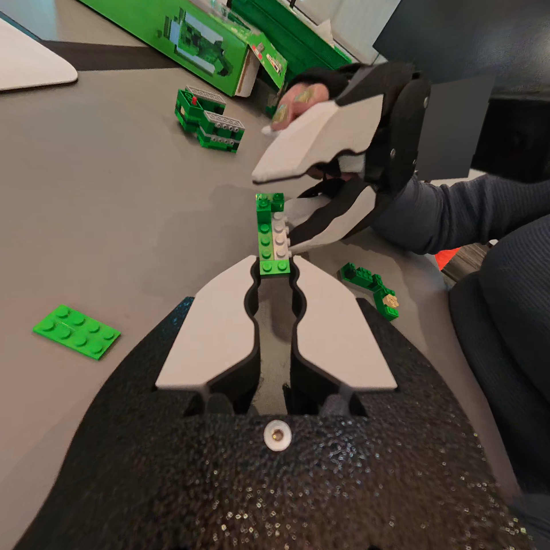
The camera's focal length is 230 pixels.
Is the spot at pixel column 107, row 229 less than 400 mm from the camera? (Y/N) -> Y
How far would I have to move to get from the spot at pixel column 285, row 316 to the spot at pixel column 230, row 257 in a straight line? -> 69 mm
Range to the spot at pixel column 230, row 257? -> 199 mm
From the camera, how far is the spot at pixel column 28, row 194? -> 146 mm
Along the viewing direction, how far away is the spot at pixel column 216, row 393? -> 65 mm
